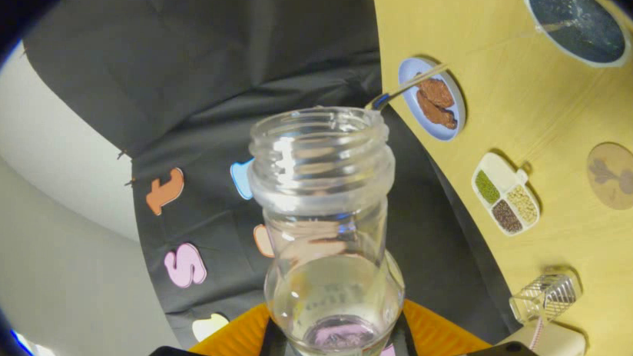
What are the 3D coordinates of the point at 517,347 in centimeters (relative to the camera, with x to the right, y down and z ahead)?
(7.1, 6.9, 4.7)

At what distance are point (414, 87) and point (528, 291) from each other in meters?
0.47

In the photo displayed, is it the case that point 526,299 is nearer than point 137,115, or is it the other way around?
point 526,299

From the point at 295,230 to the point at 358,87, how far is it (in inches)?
35.72

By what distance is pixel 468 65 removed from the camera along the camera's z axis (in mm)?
277

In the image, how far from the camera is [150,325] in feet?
3.41

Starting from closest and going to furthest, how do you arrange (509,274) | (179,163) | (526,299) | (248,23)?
(526,299)
(509,274)
(248,23)
(179,163)

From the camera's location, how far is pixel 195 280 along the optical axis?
0.84 m

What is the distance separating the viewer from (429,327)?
8.6 cm

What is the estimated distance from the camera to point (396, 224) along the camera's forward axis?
2.165ft

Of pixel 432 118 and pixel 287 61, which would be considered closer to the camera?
pixel 432 118

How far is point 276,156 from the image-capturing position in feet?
0.23

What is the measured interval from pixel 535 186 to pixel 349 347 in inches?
13.35

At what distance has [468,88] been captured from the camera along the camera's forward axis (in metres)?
0.31

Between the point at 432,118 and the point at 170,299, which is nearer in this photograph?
the point at 432,118

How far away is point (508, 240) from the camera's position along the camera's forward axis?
35.9 cm

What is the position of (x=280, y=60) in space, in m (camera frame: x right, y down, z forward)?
(-0.152, -0.537, 0.896)

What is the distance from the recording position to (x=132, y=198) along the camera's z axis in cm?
124.2

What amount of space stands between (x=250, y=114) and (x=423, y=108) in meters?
0.74

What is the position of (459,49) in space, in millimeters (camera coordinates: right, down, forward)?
(195, -220, 274)

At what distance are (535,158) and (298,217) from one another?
1.074 feet

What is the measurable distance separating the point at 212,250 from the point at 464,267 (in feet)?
2.78

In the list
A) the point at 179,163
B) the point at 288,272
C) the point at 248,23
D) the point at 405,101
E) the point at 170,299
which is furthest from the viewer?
the point at 179,163
